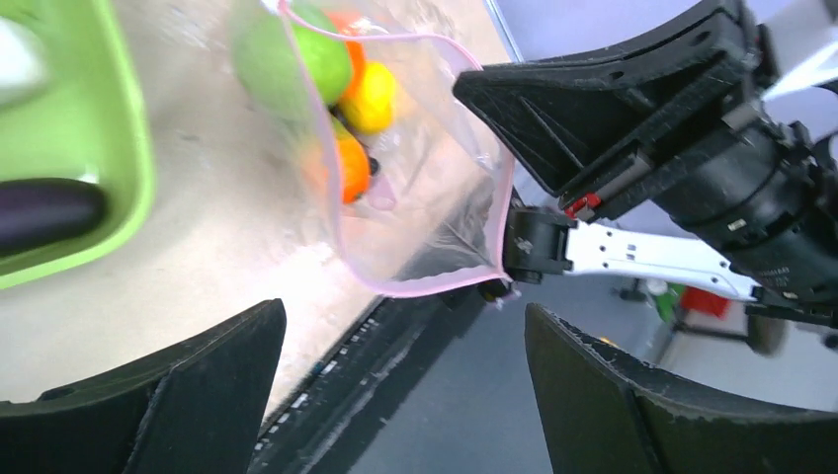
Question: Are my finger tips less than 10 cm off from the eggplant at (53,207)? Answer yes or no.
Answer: no

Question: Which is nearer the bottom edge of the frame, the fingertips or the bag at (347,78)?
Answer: the fingertips

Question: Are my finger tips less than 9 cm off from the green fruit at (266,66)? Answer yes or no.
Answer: no

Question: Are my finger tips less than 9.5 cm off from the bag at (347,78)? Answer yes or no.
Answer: no

